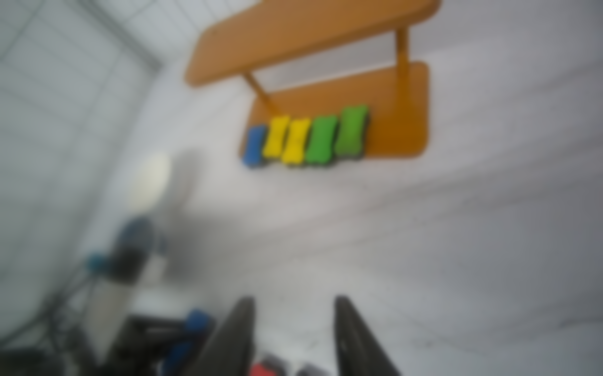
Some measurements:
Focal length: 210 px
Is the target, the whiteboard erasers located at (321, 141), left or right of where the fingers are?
Right
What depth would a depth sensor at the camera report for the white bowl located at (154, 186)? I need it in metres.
0.431 meters
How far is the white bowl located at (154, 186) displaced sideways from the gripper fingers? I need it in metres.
Left by 0.288 meters
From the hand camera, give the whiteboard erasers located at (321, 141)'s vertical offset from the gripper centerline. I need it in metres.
Up by 0.011 meters
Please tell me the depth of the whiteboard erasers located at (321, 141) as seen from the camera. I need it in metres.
0.296 meters
